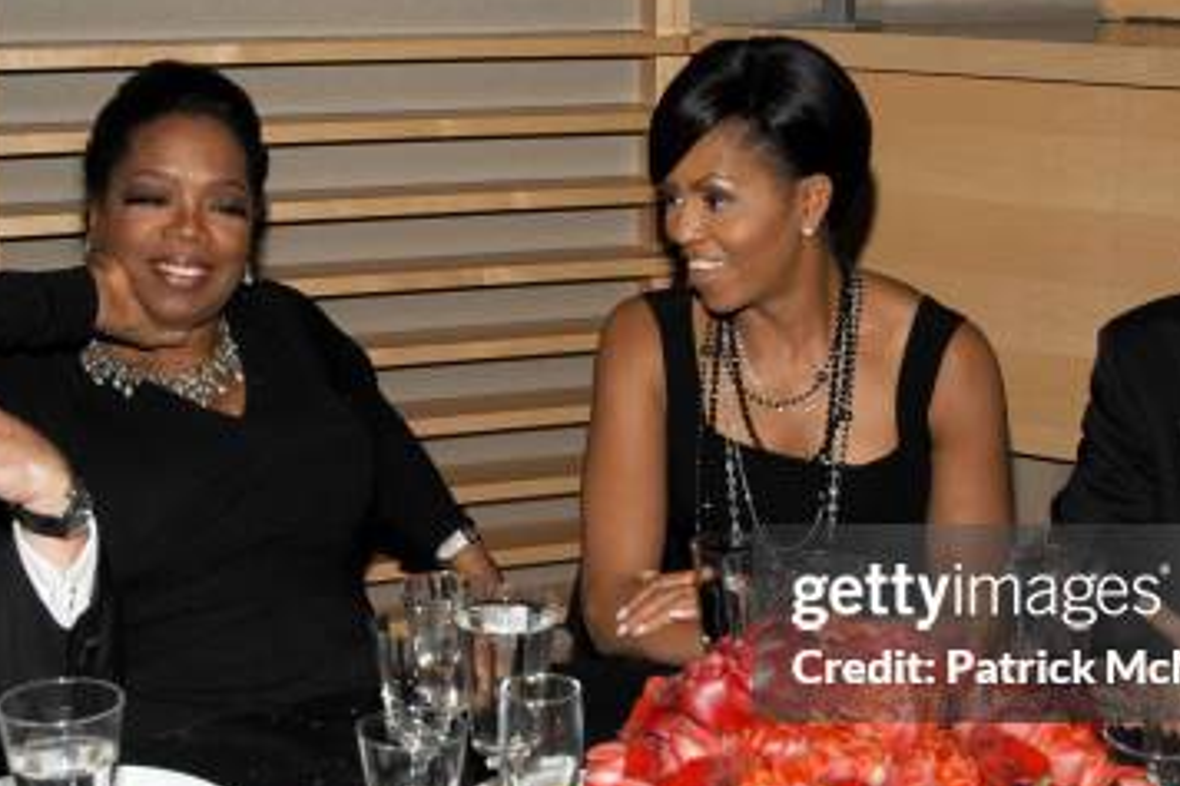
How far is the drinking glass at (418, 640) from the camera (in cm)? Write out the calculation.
Edge pixels: (439, 571), (445, 722)
Real size ≈ 14.7 cm
Size in the image = sqrt((445 - 439)^2 + (722 - 571)^2) = 151 px
Focal length ≈ 1780 px
Distance from the camera = focal length * real size / size in the image = 1780 * 14.7 / 151 = 173.3 cm
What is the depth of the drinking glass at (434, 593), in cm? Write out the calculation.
Edge pixels: (401, 593), (467, 593)
Real size ≈ 7.0 cm
Size in the image = 467 - 401 = 66 px
Distance from the camera = focal length * real size / size in the image = 1780 * 7.0 / 66 = 188.8 cm
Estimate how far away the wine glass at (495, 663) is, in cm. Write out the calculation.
Edge pixels: (481, 600), (494, 770)
Real size ≈ 16.1 cm
Size in the image = sqrt((494 - 481)^2 + (770 - 600)^2) = 170 px
Distance from the camera = focal length * real size / size in the image = 1780 * 16.1 / 170 = 168.6 cm
